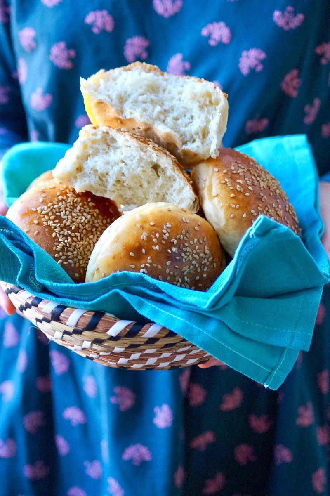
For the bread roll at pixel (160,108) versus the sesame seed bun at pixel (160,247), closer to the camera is the sesame seed bun.
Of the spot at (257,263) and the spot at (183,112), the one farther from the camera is the spot at (183,112).
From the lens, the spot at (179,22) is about 41.9 cm away.
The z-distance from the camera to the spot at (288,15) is 39.5 cm.
